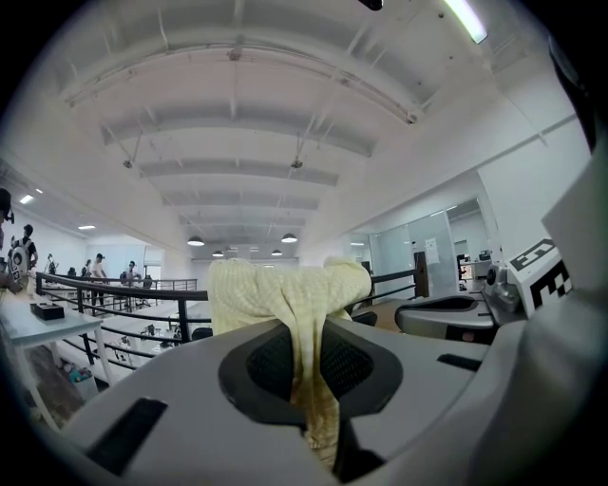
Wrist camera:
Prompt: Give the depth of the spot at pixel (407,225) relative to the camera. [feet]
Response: 12.3 feet

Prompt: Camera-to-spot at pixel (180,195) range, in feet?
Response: 11.1 feet

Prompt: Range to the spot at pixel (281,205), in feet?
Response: 15.1 feet

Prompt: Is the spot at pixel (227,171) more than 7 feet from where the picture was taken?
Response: yes

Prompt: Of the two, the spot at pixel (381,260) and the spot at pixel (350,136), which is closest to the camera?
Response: the spot at pixel (350,136)

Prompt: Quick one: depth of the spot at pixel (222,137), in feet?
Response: 7.1 feet

